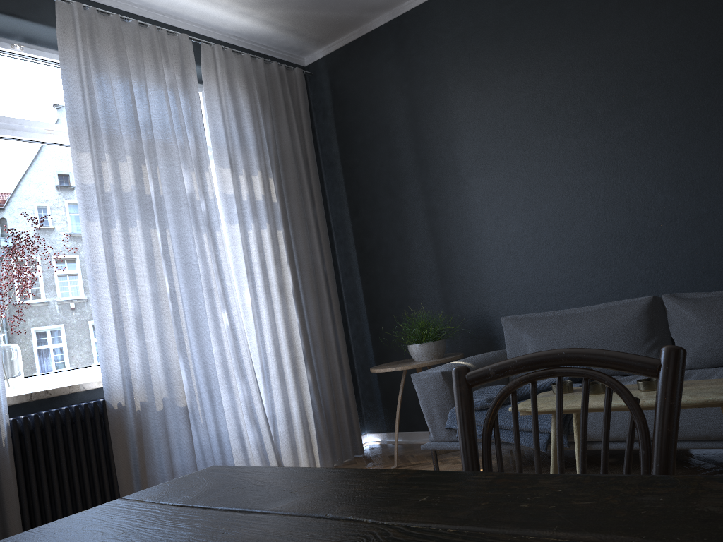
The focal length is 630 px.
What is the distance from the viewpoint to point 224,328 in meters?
3.54

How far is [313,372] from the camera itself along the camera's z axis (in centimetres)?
407

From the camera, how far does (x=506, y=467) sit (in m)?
3.38

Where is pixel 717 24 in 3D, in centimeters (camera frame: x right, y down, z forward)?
(179, -129, 314)

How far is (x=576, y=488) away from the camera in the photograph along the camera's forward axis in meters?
0.55

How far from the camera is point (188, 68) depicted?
3707mm

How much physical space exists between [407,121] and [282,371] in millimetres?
1906

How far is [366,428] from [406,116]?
2294 millimetres

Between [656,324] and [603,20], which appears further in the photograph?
[603,20]

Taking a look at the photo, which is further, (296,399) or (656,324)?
(296,399)

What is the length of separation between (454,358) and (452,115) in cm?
160

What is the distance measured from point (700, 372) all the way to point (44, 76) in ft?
12.1

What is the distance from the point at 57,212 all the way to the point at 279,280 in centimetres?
134

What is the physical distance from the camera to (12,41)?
3345mm

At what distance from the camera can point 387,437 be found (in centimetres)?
457

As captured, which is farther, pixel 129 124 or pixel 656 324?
pixel 129 124

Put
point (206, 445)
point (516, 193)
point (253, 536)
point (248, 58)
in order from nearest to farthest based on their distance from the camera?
point (253, 536) → point (206, 445) → point (516, 193) → point (248, 58)

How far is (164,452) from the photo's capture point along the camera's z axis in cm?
316

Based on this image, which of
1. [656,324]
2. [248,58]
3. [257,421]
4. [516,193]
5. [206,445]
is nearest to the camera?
[656,324]

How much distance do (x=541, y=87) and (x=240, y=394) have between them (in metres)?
2.53

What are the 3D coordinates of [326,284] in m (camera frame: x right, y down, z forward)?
(-0.24, 0.03, 4.30)

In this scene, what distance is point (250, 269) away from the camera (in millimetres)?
3813

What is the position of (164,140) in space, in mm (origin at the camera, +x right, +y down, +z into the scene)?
(-1107, -790, 3524)
